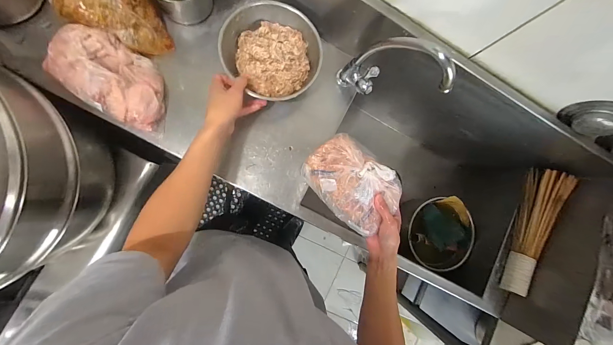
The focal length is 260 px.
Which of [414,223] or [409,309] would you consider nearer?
[414,223]

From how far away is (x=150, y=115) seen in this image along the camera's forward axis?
487 millimetres

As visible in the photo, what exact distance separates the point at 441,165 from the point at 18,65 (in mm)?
1034

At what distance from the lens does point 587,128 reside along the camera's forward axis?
1.700ft

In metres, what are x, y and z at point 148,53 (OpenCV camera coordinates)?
(-0.313, -0.237, 0.514)

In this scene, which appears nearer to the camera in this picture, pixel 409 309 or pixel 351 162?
pixel 351 162

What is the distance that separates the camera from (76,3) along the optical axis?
0.452m

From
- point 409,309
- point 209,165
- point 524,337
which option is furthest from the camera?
point 409,309

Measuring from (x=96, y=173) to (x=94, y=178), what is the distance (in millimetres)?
13

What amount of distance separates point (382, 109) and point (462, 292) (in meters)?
0.503

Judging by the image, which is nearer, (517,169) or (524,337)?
(524,337)

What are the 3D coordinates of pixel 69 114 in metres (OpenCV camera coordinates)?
(-0.601, -0.148, 0.658)

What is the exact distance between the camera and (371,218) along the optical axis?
505 millimetres

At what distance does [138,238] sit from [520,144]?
0.906m

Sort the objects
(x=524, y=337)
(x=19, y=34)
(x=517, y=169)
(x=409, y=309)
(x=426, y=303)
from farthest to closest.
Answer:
1. (x=426, y=303)
2. (x=409, y=309)
3. (x=517, y=169)
4. (x=524, y=337)
5. (x=19, y=34)

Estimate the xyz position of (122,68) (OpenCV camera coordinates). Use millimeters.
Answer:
(-345, -195, 487)

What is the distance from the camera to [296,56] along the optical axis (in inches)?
20.78

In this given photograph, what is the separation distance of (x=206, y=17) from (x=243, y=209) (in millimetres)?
1003

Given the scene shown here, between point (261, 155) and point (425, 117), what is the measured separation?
50.0 cm

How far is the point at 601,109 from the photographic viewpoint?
0.448m

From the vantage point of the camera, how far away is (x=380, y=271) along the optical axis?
0.488 m

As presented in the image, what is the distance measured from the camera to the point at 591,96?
555 mm

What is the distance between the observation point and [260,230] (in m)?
1.398
